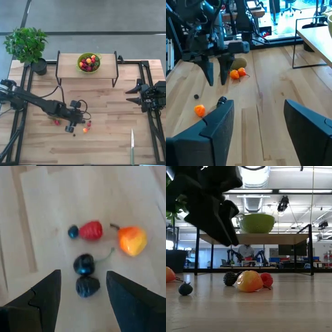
Tell me if the tool tip is pointed at the dark berry seen at (86, 286) with no more than 0.92 inches of miss. -> no
The dark berry seen at (86, 286) — how far ahead of the fingertips along the approach axis? In inches, please. Answer in a sentence. -> Ignoring sideways offset, the dark berry seen at (86, 286) is ahead of the fingertips along the gripper's axis by 1.5 inches.
